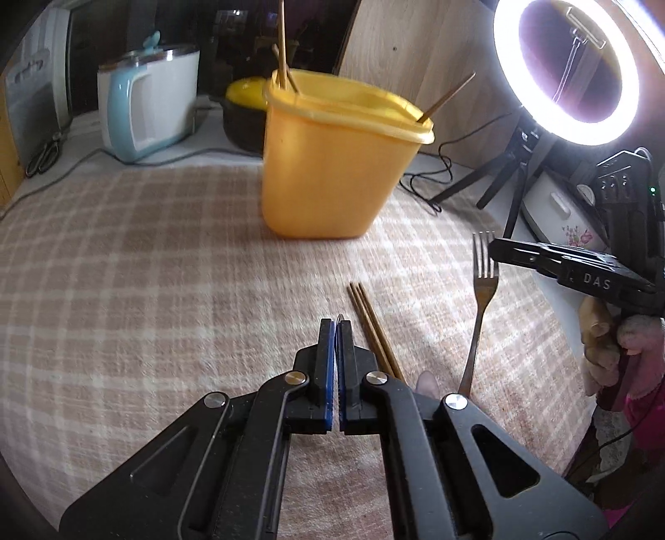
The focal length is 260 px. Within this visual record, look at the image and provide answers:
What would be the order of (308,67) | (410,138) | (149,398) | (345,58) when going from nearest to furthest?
(149,398)
(410,138)
(345,58)
(308,67)

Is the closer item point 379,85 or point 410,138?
point 410,138

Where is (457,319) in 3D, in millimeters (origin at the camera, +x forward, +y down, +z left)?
(250, 61, -134)

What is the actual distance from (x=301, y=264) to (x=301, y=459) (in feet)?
0.548

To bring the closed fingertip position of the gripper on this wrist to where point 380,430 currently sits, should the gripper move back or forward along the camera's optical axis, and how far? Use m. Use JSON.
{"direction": "back", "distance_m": 0.067}

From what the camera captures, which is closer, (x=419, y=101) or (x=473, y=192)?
(x=419, y=101)

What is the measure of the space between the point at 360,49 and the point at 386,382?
1.580 feet

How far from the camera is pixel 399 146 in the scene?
181 mm

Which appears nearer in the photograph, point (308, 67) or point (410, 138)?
point (410, 138)

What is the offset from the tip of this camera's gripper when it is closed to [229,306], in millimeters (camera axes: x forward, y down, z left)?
(61, 0, 83)

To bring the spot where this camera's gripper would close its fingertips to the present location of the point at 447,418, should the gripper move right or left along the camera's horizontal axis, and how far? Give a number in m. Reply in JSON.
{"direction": "right", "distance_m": 0.032}

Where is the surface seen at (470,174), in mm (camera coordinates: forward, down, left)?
(336, -135, -210)

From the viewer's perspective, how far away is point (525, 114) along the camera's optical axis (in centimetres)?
23.4

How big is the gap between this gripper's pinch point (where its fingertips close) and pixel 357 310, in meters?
0.097

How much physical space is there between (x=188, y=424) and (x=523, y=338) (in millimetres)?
363

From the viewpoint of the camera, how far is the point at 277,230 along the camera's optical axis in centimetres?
24.6

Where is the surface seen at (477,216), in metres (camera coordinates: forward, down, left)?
(0.420, -0.088, -0.270)

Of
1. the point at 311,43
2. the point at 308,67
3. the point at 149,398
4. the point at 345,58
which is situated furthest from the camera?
the point at 308,67

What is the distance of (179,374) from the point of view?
0.146 meters

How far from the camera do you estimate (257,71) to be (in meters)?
0.402

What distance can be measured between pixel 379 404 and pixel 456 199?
45.2 centimetres

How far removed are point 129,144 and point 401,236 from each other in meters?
0.370

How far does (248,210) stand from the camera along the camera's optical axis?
0.859 ft

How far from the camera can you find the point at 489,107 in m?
0.463

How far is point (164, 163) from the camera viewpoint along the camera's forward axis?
0.905 ft

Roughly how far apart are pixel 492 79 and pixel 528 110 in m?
0.320

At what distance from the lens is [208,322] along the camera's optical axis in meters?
0.178
